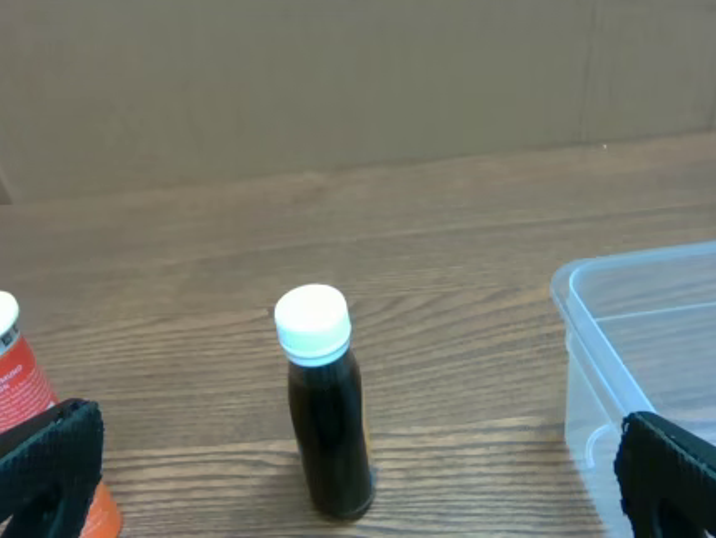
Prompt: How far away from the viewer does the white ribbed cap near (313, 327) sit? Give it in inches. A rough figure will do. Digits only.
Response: 8

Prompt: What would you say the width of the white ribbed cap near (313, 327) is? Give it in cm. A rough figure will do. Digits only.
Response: 3

